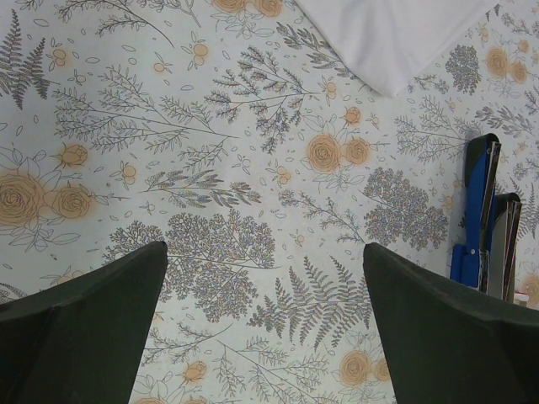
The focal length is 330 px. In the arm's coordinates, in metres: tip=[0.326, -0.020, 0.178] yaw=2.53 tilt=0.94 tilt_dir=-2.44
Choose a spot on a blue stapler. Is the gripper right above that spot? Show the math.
Blue stapler: pixel (476, 202)
Where the gripper would land: (207, 229)
Error right in the picture ≈ 0.313 m
Error up in the picture ≈ 0.029 m
Picture right, in the arm's axes = (cos(yaw), sin(yaw)) = (cos(2.53), sin(2.53)) = (-0.819, 0.574)
Picture up, in the arm's axes = (-sin(yaw), cos(yaw)) = (-0.574, -0.819)
Move = error right × picture right + error up × picture up = 0.313 × (-0.819, 0.574) + 0.029 × (-0.574, -0.819) = (-0.273, 0.156) m
New position = tip + move = (0.326, -0.020) + (-0.273, 0.156) = (0.053, 0.136) m
Distance to move = √((-0.273)² + 0.156²) = 0.314 m
Lined up (within 0.02 m)? 0.314 ≥ 0.02, so no
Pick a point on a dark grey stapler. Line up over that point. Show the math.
Dark grey stapler: pixel (504, 244)
Where the gripper would land: (207, 229)
Error right in the picture ≈ 0.350 m
Error up in the picture ≈ -0.021 m
Picture right, in the arm's axes = (cos(yaw), sin(yaw)) = (cos(2.53), sin(2.53)) = (-0.819, 0.574)
Picture up, in the arm's axes = (-sin(yaw), cos(yaw)) = (-0.574, -0.819)
Move = error right × picture right + error up × picture up = 0.350 × (-0.819, 0.574) + (-0.021) × (-0.574, -0.819) = (-0.275, 0.218) m
New position = tip + move = (0.326, -0.020) + (-0.275, 0.218) = (0.051, 0.198) m
Distance to move = √((-0.275)² + 0.218²) = 0.351 m
Lined up before moving (within 0.02 m)? 0.351 ≥ 0.02, so no
